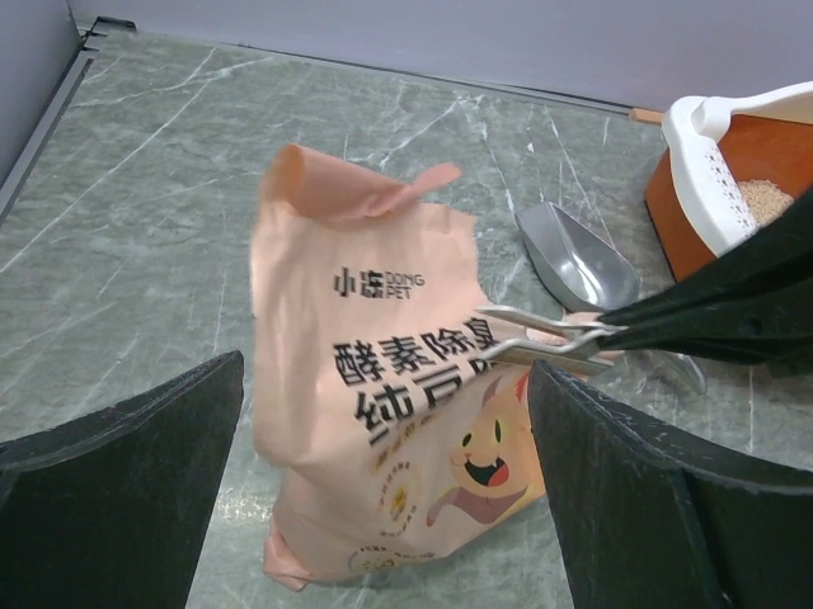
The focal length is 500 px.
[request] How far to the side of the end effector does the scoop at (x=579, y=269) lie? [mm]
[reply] 182 mm right
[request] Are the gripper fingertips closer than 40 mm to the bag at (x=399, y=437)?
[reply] no
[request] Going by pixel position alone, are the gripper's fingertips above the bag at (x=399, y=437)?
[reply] yes
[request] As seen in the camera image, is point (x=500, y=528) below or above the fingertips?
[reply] below
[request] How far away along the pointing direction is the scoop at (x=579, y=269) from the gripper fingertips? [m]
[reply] about 0.276 m
